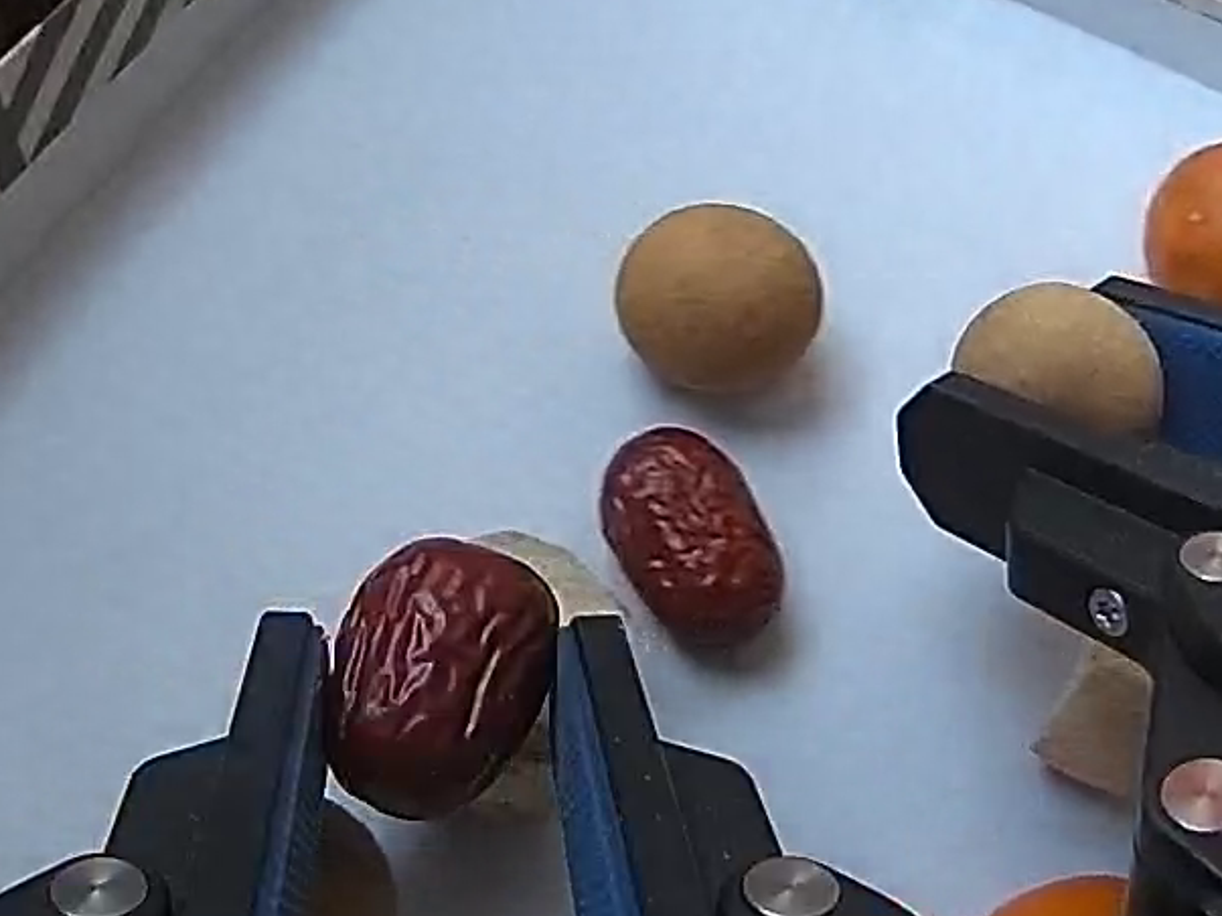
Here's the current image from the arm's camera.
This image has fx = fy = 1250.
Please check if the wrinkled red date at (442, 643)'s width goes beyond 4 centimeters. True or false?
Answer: False.
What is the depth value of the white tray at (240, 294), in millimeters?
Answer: Somewhere near 187 millimeters.
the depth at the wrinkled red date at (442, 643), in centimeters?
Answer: I'd say 11.4 centimeters.
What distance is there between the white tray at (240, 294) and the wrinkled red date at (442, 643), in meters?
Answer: Roughly 0.087 meters.
